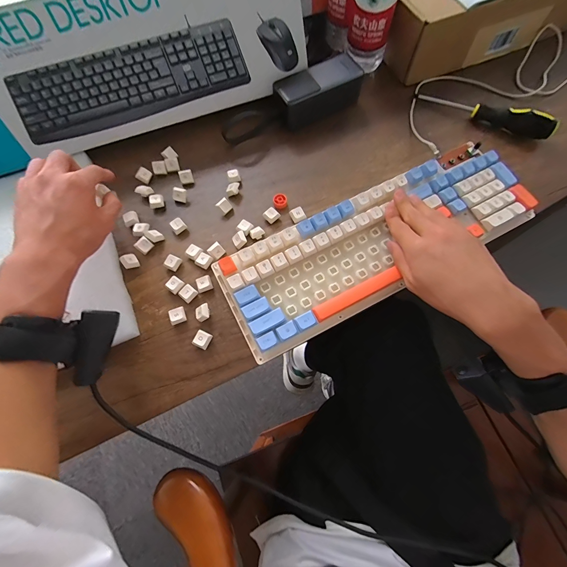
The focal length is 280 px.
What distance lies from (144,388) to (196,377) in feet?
0.195

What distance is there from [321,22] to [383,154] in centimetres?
27.7

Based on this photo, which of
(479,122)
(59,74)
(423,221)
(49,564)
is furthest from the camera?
(479,122)

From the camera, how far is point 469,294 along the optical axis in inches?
10.06

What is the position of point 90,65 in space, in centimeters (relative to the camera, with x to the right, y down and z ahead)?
(-24.3, -27.5, 35.9)

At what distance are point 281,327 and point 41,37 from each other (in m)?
0.439

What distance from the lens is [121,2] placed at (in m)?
0.336

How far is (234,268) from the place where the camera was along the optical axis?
0.334m

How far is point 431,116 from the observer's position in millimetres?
449

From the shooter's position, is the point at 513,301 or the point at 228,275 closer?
the point at 513,301

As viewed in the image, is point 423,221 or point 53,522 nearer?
point 53,522

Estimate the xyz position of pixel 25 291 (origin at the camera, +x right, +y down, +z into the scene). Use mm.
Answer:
(-216, 7, 238)

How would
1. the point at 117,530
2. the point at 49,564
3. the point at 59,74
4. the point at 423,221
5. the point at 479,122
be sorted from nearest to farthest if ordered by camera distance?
the point at 49,564, the point at 423,221, the point at 59,74, the point at 479,122, the point at 117,530

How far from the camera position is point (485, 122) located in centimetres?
43.6

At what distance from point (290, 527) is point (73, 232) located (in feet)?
1.470

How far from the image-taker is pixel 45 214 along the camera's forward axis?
0.877 ft

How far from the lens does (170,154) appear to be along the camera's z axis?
418 mm

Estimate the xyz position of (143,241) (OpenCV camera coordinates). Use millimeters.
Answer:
(-180, -55, 366)

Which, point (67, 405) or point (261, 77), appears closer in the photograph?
point (67, 405)

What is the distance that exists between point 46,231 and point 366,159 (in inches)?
15.85

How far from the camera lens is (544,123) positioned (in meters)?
0.404

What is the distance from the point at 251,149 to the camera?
0.433 m

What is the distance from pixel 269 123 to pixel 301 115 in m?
0.051
